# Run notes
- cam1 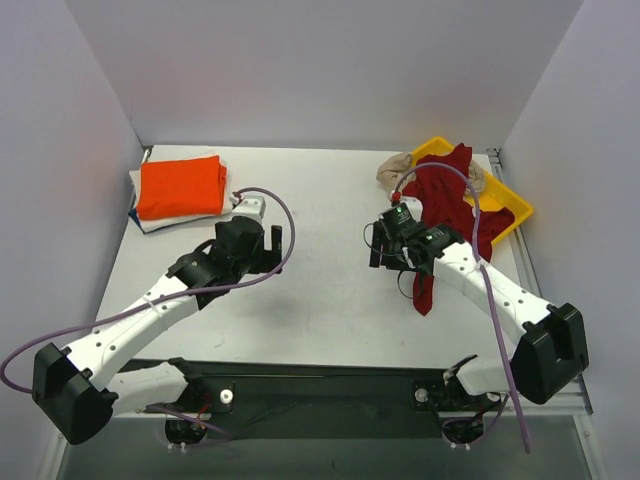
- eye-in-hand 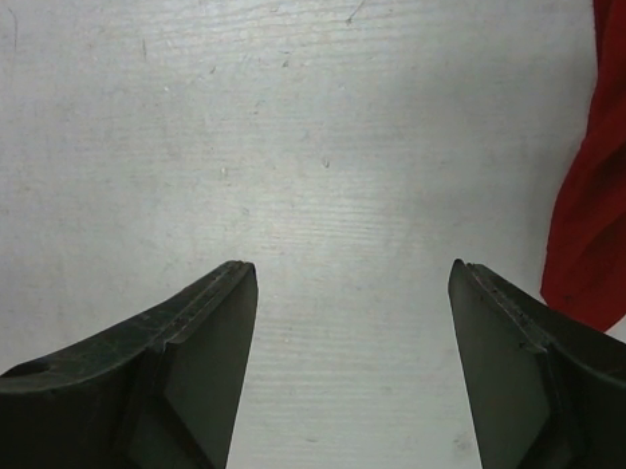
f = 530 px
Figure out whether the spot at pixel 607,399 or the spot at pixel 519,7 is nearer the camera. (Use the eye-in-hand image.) The spot at pixel 607,399.
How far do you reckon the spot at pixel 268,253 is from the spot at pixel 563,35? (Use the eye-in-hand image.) Straight line: 17.9 cm.
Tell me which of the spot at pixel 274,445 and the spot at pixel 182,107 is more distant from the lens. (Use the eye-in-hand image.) The spot at pixel 274,445 is the farther one.
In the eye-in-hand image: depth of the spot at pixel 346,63 Roughly 24.5 cm from the viewpoint.
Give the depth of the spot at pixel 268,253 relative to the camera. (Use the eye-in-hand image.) Around 28.4 cm.
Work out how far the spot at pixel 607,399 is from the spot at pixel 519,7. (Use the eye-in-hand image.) Approximately 21.2 cm.
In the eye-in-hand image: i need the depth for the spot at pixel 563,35 22.4 cm.
